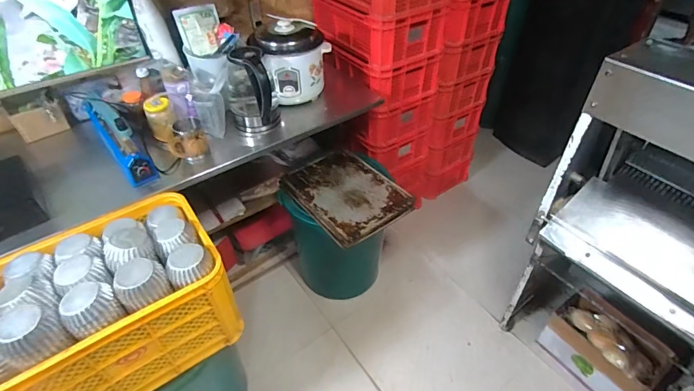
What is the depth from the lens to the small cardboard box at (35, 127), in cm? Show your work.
Opposite edges: (15, 129), (63, 113)
Actual span across the view ~ 16.3 cm
Apparent span = sqrt((63 - 15)**2 + (129 - 113)**2) = 51 px
Focal length ~ 390 px
Distance from the camera = focal length * actual span / apparent span = 390 * 16.3 / 51 = 124.6 cm
